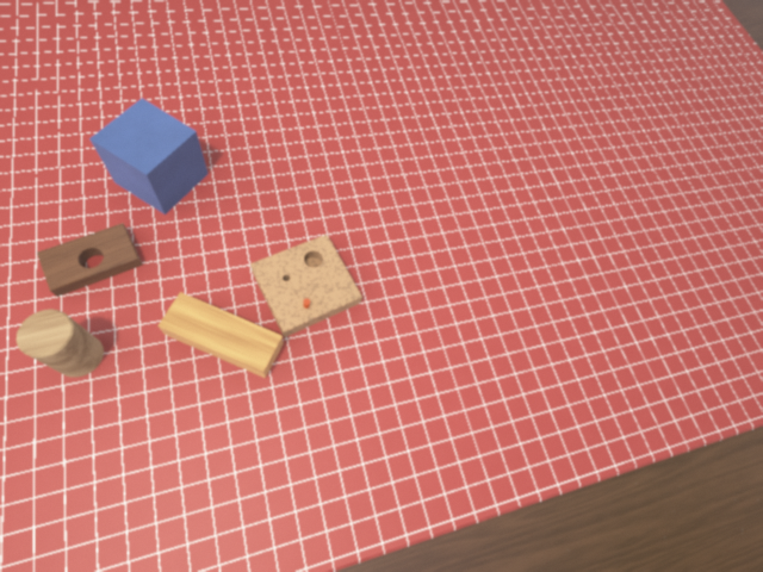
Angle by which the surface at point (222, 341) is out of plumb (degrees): 90
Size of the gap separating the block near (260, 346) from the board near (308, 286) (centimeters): 0.5
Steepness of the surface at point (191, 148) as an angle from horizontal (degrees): 90
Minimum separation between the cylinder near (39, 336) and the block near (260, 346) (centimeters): 4.0
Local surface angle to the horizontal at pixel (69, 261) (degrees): 0
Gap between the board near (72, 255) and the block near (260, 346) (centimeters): 4.6
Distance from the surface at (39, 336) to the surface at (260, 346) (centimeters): 12.9
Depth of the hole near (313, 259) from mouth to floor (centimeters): 1.1
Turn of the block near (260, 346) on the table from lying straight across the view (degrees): 21
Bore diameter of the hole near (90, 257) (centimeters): 1.7
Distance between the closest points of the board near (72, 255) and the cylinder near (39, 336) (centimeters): 3.5
